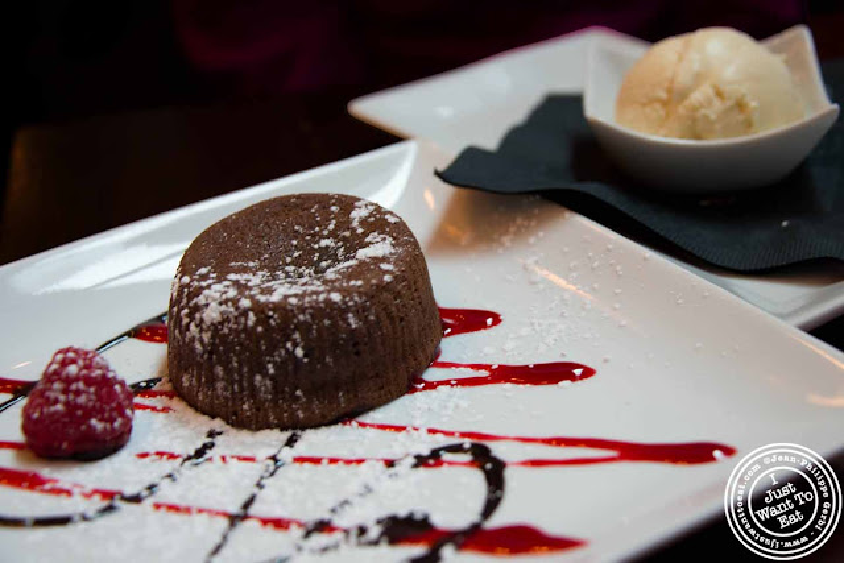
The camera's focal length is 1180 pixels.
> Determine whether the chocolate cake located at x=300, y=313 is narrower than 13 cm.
yes
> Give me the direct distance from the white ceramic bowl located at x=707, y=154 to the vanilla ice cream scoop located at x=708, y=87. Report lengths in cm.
2.5 cm
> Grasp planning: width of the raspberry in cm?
2.8 cm
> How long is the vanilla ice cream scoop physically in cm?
5.9 cm
